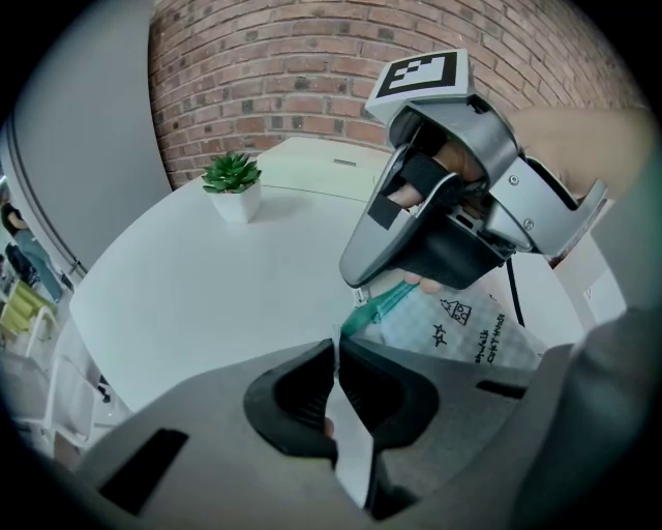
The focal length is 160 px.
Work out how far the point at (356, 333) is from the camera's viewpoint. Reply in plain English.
The point at (356, 333) sits about 4.7 in away.
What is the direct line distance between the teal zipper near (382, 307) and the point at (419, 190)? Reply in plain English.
3.4 in
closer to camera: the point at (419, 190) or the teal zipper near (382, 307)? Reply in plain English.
Pretty sure it's the point at (419, 190).
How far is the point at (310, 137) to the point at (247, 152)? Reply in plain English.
The distance is about 9.0 in.
